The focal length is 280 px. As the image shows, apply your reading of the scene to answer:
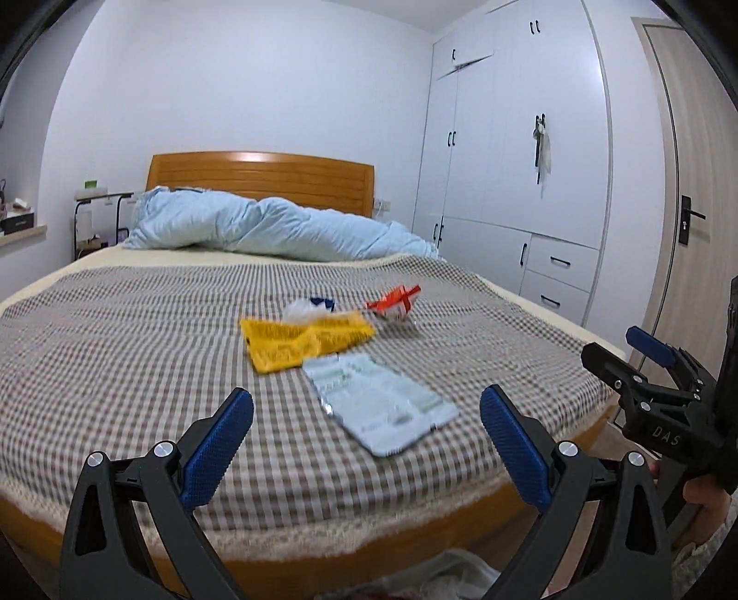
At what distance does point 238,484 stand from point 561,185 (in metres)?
1.593

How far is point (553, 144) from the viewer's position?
104.7cm

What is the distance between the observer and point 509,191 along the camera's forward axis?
4.600 feet

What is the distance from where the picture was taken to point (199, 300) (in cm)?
51.5

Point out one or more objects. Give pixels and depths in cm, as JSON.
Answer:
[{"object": "red-and-white wrapper", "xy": [397, 303], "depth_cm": 48.8}, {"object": "white-and-blue scrap", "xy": [309, 307], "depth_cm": 43.0}, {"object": "checked bedspread", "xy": [139, 333], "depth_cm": 33.8}, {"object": "headboard", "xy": [258, 178], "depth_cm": 181.2}, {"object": "yellow wrapper", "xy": [305, 342], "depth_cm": 37.5}, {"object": "pale blue-white packet", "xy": [381, 402], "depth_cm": 28.3}]

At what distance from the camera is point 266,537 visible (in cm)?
15.7

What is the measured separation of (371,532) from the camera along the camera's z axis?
18.7 centimetres

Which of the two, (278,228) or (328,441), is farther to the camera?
(278,228)

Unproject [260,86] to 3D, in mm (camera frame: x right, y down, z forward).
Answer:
(-809, -1738, 1580)

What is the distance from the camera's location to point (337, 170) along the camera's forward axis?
2.003 metres

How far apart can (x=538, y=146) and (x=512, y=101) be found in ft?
1.496

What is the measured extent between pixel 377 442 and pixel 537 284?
1.422 metres

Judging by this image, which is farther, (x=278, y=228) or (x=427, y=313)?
(x=278, y=228)

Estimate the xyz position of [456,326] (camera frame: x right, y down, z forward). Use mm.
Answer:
(192, 34, 575)

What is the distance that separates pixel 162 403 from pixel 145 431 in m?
0.043

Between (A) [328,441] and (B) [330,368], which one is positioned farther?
(B) [330,368]

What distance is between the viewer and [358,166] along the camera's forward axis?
205.4 centimetres

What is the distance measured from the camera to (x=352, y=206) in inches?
83.99
